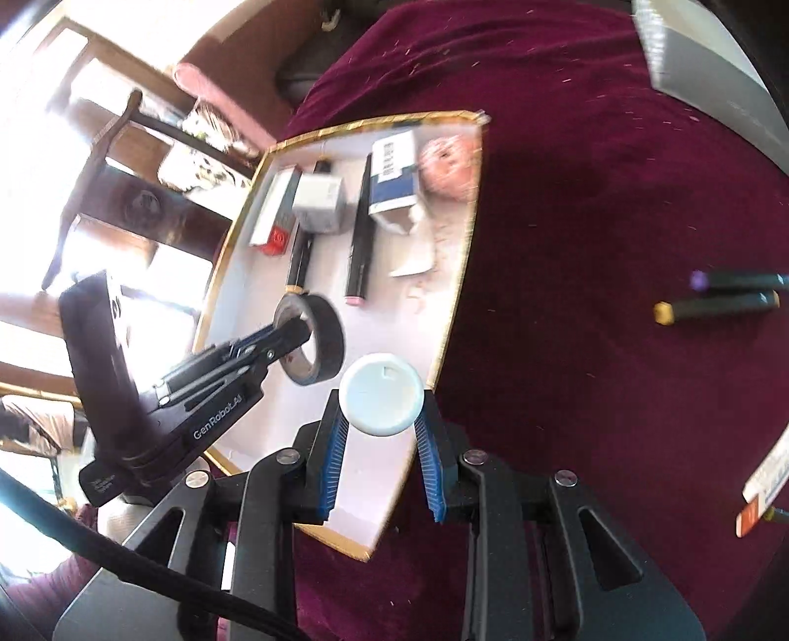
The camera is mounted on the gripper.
### Planning a pinch grasp on the white bottle: how wide is it in inches?
around 1.2 inches

### At what distance from the camera does the white bottle appear in inches?
around 4.1 inches

